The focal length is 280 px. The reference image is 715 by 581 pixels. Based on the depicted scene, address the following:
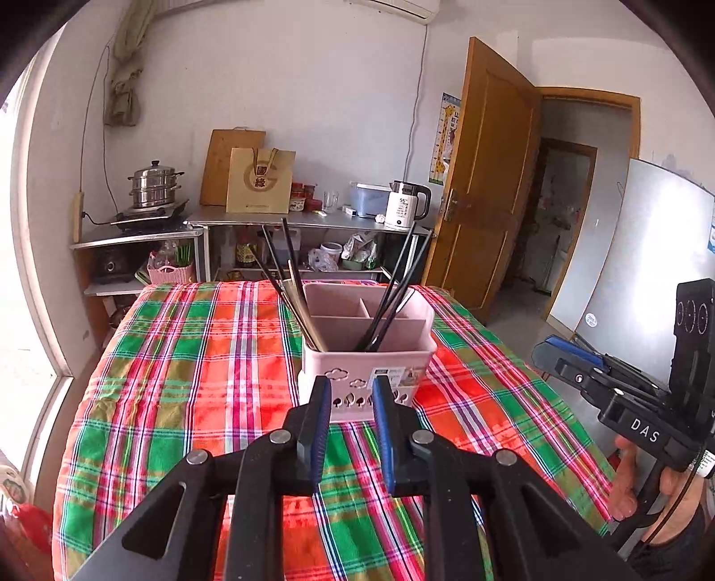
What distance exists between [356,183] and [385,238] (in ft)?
1.43

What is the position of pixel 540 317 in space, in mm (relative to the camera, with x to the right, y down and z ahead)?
(2079, 52, 2560)

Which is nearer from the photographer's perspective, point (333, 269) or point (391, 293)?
point (391, 293)

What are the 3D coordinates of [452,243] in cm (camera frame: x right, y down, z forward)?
(55.6, -39.1, 145.3)

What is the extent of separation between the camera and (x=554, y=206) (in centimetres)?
279.7

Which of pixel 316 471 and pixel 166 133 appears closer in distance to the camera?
pixel 316 471

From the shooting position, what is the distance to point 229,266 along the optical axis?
139.6cm

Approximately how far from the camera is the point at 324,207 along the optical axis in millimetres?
1435

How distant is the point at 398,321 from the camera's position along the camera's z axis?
32.1 centimetres

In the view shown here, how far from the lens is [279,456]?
0.07m

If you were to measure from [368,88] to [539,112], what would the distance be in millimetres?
1205

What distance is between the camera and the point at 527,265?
3.15 meters

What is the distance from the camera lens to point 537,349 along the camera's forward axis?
5.99 inches

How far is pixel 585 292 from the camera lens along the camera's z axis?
2025 mm

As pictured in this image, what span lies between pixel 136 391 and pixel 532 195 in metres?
3.70

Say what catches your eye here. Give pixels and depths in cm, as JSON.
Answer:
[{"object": "metal shelf", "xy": [309, 221], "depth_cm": 119.3}, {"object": "paper bag", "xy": [262, 180], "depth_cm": 113.2}, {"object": "kettle", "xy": [404, 206], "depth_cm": 122.9}, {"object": "open wooden door", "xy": [486, 178], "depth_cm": 131.2}, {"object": "steamer pot", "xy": [154, 183], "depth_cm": 90.2}, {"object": "plaid tablecloth", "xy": [187, 357], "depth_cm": 35.4}]

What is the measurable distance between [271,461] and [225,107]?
167.3 centimetres

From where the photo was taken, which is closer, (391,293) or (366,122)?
(391,293)
